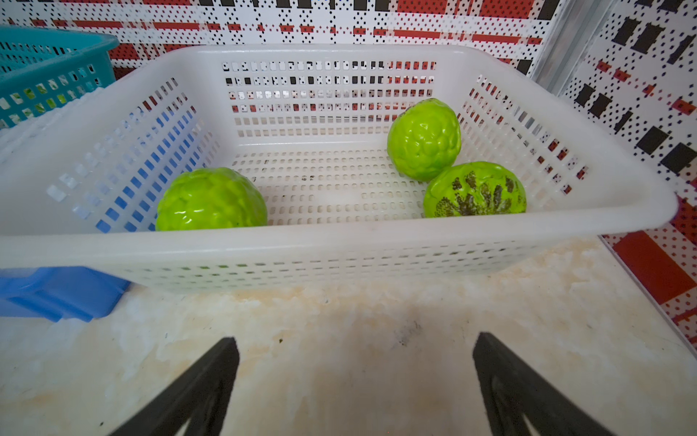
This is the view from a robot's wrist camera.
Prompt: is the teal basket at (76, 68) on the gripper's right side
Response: Nope

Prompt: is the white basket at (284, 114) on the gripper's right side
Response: Nope

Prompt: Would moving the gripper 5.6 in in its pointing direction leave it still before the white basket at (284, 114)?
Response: Yep

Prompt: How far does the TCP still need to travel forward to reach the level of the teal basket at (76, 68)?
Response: Approximately 22.1 cm

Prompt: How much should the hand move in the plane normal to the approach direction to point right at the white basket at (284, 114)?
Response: Left 8.7 cm and up 5.6 cm

